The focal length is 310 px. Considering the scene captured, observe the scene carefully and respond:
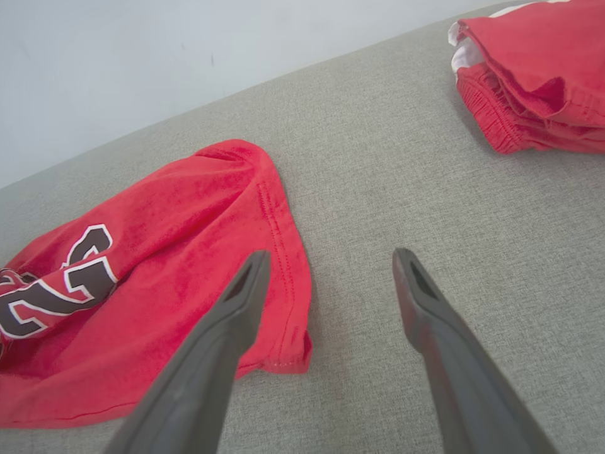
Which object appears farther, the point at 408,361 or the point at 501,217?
the point at 501,217

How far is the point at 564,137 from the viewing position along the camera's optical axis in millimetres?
163

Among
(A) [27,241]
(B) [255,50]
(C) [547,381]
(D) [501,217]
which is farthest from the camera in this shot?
(B) [255,50]

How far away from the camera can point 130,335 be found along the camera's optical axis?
21.9 cm

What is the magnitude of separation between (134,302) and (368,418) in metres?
0.175

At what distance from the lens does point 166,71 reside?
588 millimetres

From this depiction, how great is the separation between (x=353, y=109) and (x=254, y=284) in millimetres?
250

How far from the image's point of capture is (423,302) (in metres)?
0.081

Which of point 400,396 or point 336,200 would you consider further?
point 336,200

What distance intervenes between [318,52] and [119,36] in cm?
32.3

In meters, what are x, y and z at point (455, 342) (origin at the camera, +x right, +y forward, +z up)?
(0.036, 0.068, -0.027)

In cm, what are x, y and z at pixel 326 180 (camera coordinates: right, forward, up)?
(2.0, 25.2, 3.8)

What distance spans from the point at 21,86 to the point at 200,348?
75.7cm

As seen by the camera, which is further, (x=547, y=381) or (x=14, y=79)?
(x=14, y=79)

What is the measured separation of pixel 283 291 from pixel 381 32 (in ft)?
1.727

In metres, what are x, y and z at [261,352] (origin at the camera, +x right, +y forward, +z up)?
(-0.022, 0.171, -0.070)

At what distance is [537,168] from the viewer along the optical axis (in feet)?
0.633

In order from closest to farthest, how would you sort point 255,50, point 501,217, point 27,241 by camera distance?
1. point 501,217
2. point 27,241
3. point 255,50

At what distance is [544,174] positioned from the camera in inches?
7.43

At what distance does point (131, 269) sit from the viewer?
24.4 centimetres

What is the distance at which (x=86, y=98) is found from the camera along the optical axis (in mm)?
622

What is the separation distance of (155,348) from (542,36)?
1.106 feet

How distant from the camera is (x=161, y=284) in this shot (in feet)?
0.740
